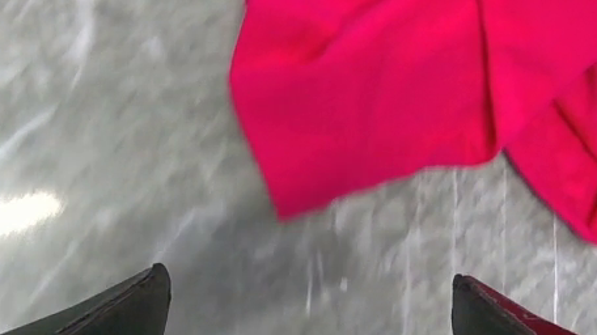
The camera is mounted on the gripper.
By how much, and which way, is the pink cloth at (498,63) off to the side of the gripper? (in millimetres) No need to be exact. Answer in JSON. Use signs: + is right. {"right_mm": 82}
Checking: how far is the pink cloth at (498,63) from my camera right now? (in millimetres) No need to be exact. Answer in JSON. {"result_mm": 237}
